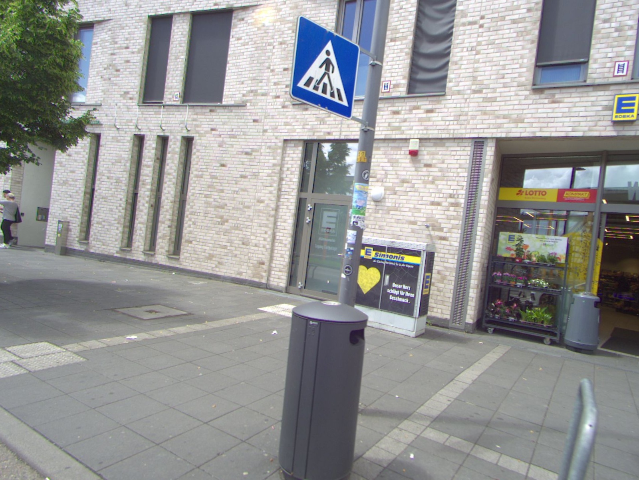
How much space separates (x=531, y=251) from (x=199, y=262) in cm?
814

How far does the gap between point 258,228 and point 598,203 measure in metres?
7.45

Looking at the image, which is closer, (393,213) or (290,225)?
(393,213)

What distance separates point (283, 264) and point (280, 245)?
46 cm

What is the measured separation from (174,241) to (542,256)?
9.31 meters

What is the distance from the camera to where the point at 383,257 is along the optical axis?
693cm

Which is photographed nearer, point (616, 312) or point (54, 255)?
point (54, 255)

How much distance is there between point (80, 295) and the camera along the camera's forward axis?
7.34 metres

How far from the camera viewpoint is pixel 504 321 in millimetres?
7448

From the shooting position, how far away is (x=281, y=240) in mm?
9832

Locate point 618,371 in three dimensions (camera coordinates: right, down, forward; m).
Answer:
(4.53, 1.91, 5.66)

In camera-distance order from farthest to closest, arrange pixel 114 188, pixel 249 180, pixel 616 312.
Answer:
pixel 616 312
pixel 114 188
pixel 249 180

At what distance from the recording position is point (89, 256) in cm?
1248

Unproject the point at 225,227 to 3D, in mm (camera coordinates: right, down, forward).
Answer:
(-2475, -327, 10586)

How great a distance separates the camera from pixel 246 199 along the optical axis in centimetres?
1034

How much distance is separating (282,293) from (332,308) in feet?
5.66

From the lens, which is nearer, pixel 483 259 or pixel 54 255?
pixel 483 259

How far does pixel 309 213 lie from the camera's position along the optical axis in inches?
373

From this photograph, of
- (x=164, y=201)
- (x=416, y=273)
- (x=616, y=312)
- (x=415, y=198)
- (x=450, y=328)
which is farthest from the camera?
(x=616, y=312)

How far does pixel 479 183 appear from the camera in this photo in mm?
7488

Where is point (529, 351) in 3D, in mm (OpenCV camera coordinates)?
(3605, 1826, 6505)

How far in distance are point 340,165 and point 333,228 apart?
87.3 inches

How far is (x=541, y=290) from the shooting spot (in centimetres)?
711
